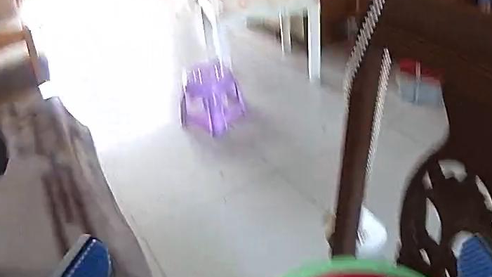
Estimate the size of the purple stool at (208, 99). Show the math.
Real size ≈ 34.1 cm
Edges: (198, 65), (219, 135)
Size in the image = √((219 - 198)² + (135 - 65)²) = 73 px
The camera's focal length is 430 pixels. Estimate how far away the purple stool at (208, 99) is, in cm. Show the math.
Depth = focal length · real size / size in the image = 430 · 34.1 / 73 = 200.9 cm
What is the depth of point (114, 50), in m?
2.909
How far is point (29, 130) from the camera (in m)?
0.602
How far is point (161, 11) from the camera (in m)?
3.605
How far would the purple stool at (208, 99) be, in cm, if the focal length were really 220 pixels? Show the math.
Depth = focal length · real size / size in the image = 220 · 34.1 / 73 = 102.8 cm
